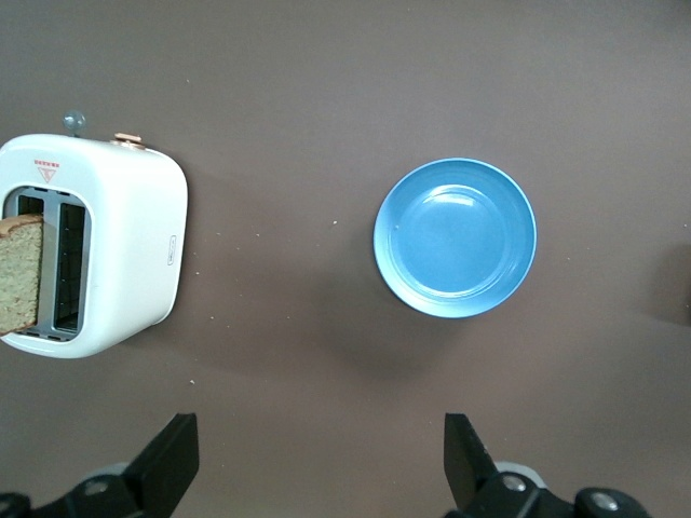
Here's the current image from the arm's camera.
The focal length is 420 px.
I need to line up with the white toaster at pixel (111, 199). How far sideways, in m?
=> left by 0.217 metres
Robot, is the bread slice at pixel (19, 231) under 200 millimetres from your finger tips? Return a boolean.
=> false
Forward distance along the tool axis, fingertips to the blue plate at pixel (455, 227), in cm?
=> 37.5 centimetres
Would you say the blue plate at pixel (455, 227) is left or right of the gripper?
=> right
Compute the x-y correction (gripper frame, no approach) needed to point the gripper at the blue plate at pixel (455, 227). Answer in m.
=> right by 0.144 metres, up by 0.076 metres
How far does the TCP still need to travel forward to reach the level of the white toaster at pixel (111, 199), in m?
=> 0.242 metres
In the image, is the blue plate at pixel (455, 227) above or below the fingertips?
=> above
